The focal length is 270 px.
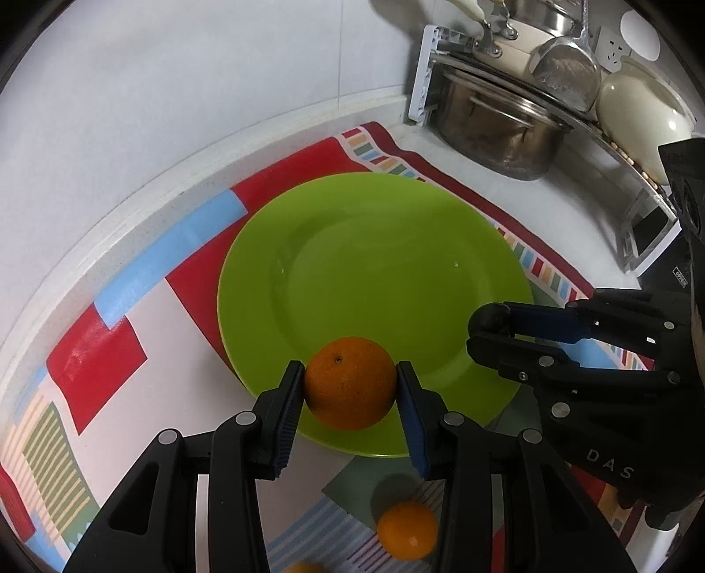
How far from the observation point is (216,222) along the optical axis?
0.657ft

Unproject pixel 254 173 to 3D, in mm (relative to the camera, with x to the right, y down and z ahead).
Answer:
(-88, -116, 221)

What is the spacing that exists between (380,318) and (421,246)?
0.237ft

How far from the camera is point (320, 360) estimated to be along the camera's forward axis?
4.20 inches

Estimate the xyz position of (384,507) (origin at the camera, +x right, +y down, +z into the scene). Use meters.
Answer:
(0.019, 0.116, 0.118)

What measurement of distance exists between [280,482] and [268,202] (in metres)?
0.211

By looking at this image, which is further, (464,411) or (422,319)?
(422,319)

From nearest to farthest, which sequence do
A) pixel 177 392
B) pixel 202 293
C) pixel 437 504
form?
pixel 437 504 < pixel 177 392 < pixel 202 293

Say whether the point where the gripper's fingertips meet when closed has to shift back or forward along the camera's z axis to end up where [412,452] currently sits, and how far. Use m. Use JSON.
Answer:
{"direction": "back", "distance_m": 0.053}

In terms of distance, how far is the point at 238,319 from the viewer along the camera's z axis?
15.2 cm

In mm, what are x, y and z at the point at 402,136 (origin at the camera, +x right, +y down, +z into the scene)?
(73, -221, 317)

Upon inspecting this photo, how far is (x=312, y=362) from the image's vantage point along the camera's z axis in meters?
0.109

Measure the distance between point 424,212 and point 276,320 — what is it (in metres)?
0.149

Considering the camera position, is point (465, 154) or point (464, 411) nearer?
point (464, 411)

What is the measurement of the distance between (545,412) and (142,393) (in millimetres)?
224

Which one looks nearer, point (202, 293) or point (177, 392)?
point (177, 392)

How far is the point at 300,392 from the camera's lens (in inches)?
4.02

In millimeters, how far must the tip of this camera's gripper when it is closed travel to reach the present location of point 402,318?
60

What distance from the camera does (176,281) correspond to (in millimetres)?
180

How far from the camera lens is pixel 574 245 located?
23.8cm

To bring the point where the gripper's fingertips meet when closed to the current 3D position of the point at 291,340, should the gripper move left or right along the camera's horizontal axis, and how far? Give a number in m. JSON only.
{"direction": "left", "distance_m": 0.034}

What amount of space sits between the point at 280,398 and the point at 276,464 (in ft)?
0.089

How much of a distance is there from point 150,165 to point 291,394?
0.202 meters

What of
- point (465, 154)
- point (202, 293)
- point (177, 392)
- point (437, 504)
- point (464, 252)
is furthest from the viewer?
point (465, 154)

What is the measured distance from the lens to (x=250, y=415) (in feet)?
0.248

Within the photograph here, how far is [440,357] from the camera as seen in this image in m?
0.160

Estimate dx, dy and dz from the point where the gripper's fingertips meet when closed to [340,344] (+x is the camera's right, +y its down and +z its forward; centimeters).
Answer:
(-0.4, -1.6, -2.0)
